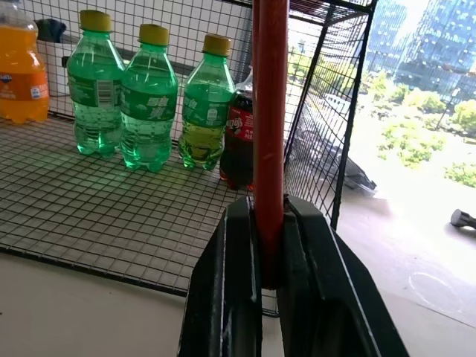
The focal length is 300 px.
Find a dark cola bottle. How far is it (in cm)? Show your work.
Location: (238, 142)
Edges: (236, 188), (237, 85)
Apparent size = √((237 - 236)² + (188 - 85)²) = 103 px
Physical size ≈ 12.2 cm
Depth = focal length × physical size / apparent size = 300 × 12.2 / 103 = 35.5 cm
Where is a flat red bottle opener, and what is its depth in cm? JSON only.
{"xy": [269, 126], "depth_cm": 7.0}
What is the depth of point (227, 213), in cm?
7.9
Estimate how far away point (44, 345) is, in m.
0.165
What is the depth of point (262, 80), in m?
0.069
